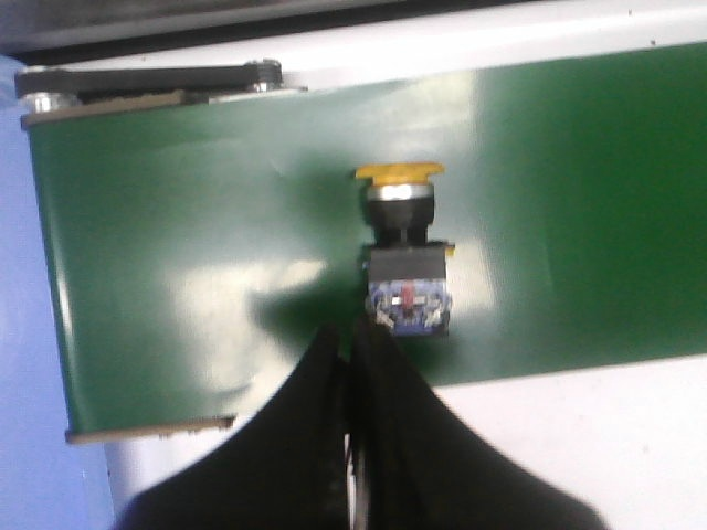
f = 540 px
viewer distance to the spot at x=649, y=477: 32 centimetres
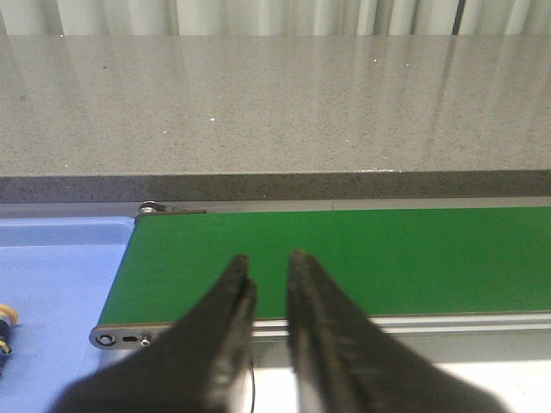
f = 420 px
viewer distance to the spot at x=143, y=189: 52 centimetres
